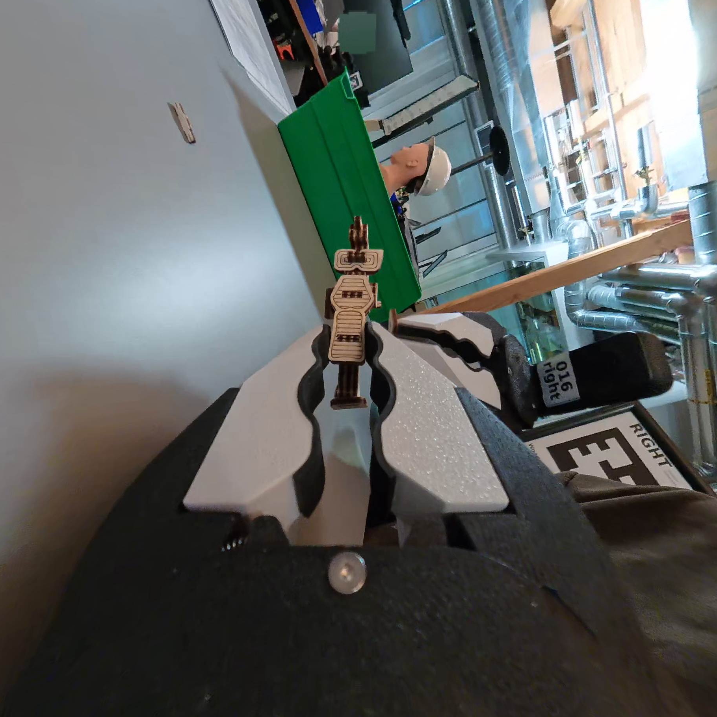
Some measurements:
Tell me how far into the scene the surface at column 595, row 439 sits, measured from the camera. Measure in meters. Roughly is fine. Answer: Estimated at 0.70m.
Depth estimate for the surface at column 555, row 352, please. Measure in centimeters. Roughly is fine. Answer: Looks like 476cm.
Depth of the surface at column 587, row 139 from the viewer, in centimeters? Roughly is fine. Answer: Depth: 373cm.
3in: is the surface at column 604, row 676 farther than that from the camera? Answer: No
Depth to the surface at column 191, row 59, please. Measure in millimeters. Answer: Approximately 223mm.
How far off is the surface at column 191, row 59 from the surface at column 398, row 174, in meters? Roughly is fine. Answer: They're about 1.60m apart.
